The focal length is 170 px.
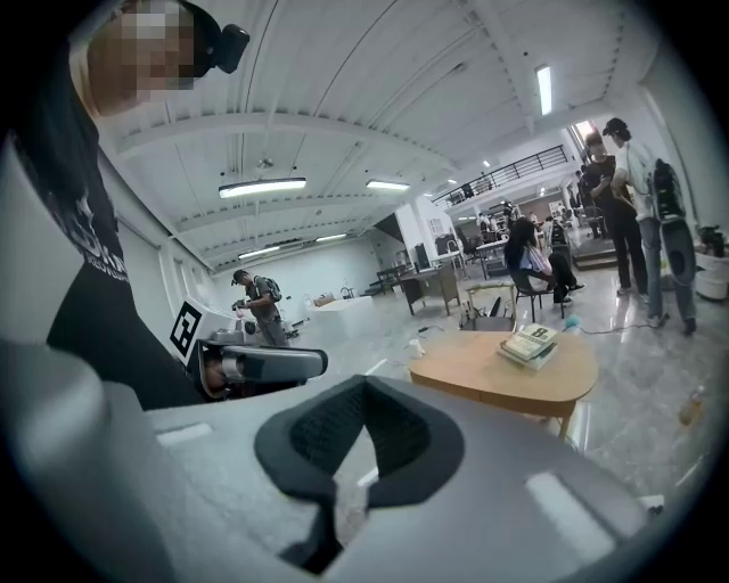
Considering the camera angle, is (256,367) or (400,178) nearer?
(256,367)

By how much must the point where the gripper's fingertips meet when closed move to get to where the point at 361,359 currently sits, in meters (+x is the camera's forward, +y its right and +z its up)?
(2.080, -0.045, -0.853)

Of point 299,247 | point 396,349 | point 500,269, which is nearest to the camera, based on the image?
point 396,349

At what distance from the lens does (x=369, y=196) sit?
4222 mm

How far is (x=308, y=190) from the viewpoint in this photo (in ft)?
9.831

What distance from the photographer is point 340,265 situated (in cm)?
506.6

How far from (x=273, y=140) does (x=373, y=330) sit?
320.2 centimetres

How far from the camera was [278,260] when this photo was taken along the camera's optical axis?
457.7cm

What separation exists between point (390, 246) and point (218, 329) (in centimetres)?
561.6

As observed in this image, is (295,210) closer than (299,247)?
Yes

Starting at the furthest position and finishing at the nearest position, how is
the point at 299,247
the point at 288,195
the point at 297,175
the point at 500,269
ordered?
the point at 299,247
the point at 500,269
the point at 288,195
the point at 297,175

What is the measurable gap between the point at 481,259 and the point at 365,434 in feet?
13.524

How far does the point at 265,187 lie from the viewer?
191.2 centimetres

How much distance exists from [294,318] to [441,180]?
17.691ft

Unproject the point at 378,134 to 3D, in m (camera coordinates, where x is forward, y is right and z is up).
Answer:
(1.916, 0.183, 2.178)

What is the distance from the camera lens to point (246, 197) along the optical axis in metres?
2.377

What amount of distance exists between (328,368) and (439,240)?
173.14 inches

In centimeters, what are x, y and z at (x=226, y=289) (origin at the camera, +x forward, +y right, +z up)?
(399.7, -384.5, 2.8)

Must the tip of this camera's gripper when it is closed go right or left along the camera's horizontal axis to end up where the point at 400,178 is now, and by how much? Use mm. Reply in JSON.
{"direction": "right", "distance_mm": 824}

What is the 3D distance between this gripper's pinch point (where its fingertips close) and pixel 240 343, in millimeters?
164

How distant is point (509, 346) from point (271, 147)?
2893 millimetres

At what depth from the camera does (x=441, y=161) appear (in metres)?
2.917

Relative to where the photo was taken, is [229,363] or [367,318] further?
[367,318]

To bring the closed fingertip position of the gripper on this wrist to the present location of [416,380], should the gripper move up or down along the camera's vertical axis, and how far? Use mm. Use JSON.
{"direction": "down", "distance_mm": 467}

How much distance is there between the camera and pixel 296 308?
183.83 inches

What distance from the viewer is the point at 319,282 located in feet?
15.973

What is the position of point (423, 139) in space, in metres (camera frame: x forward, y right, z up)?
(2.278, 0.972, 2.562)
